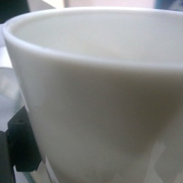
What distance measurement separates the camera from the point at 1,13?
465 mm

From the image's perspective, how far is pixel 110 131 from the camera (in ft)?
0.183

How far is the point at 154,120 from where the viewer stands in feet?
0.175

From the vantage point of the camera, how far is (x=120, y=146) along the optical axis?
0.189ft

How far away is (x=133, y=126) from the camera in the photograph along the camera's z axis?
0.054 m

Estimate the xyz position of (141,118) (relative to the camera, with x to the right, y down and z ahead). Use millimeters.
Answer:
(16, 9, 53)

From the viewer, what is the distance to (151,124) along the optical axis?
5.4cm

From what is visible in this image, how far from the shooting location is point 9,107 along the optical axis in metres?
0.263

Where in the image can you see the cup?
(134, 95)

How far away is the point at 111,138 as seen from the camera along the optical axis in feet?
0.187
